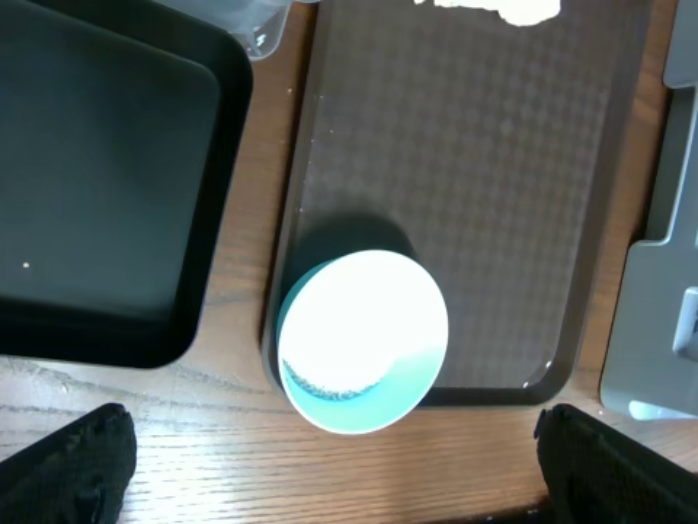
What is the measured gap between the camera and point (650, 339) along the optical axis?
1.449ft

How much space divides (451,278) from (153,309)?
0.728ft

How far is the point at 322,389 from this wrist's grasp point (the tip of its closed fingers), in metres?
0.240

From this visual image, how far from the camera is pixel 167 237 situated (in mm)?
282

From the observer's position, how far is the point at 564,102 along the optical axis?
40.7 cm

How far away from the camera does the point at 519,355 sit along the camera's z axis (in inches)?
16.65

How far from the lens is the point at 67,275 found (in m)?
0.262

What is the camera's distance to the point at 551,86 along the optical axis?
39.8 centimetres

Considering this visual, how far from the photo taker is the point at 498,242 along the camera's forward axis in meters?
0.393

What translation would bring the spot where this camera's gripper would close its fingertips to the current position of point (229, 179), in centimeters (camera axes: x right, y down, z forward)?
(-6.6, -8.1, 17.6)

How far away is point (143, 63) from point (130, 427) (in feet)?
0.767

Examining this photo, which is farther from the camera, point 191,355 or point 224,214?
point 191,355

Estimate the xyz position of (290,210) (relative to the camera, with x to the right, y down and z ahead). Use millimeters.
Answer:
(-39, -34, 307)

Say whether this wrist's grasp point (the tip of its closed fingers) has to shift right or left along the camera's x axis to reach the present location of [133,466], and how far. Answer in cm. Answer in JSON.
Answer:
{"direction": "left", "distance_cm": 4.2}

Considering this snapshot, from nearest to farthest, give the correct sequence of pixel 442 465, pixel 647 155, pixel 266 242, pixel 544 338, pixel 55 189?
pixel 55 189
pixel 266 242
pixel 442 465
pixel 544 338
pixel 647 155

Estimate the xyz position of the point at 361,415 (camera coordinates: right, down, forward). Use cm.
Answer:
(0.8, 10.6, 32.6)

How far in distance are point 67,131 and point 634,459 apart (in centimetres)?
28.6

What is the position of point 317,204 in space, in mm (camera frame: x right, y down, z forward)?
(-21, -39, 321)

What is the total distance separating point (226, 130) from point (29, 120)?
0.103 metres

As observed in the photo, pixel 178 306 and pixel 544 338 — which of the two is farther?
pixel 544 338

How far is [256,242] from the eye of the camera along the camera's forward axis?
0.307 m

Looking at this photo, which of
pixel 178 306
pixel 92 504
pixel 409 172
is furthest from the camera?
pixel 409 172

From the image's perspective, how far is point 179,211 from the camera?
283 millimetres

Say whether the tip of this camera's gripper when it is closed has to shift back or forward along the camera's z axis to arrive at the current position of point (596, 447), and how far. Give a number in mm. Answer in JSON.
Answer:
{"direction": "back", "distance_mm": 21}

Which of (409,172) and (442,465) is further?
(442,465)

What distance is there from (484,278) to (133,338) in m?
0.269

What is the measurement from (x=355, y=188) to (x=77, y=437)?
0.891 feet
